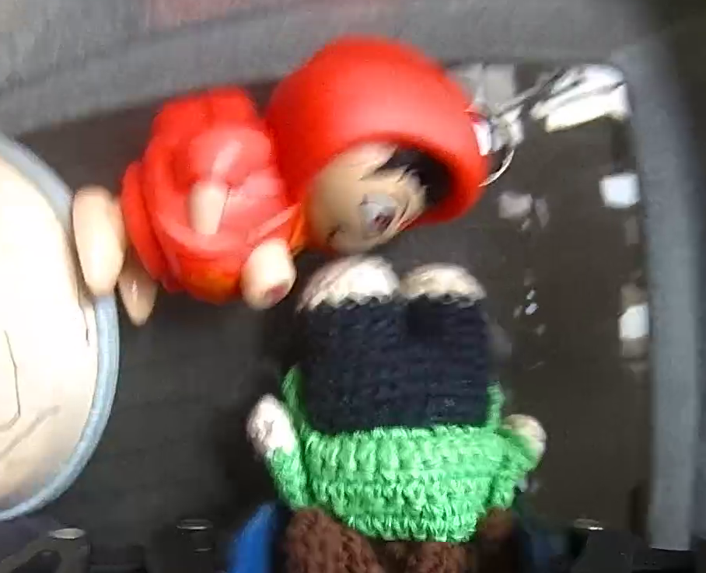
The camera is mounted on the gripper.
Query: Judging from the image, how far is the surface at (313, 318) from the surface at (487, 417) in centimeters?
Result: 3.7 cm
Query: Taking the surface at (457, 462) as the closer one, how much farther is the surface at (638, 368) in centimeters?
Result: 3.2 cm
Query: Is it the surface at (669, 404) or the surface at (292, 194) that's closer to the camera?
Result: The surface at (292, 194)
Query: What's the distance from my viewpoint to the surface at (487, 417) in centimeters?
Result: 10.2 cm
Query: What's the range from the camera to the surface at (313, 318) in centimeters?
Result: 10.5 cm
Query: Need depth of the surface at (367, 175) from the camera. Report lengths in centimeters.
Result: 10.5 cm
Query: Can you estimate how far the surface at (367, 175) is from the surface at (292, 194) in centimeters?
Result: 1.4 cm
